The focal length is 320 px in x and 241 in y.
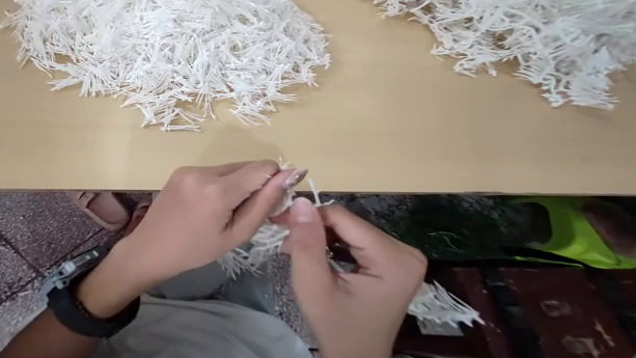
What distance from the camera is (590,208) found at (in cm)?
148.5

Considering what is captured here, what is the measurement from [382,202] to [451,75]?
92.7 cm

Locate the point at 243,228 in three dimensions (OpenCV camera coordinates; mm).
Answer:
(-41, 37, 193)

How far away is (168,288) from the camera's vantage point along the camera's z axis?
1.159ft

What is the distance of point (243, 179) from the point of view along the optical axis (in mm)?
180

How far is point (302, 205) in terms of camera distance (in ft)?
0.63

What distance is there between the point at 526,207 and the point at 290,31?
155.4 cm

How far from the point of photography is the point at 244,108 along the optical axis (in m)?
0.28

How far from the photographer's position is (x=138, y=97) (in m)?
0.24

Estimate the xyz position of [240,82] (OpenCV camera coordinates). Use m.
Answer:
(-0.061, -0.108, 0.269)

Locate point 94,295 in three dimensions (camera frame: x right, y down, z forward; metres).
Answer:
(-0.138, 0.101, 0.198)

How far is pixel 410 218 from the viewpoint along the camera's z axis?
1324mm

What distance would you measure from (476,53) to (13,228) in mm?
1115

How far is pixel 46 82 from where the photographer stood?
20.6 centimetres

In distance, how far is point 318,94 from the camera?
1.094 ft
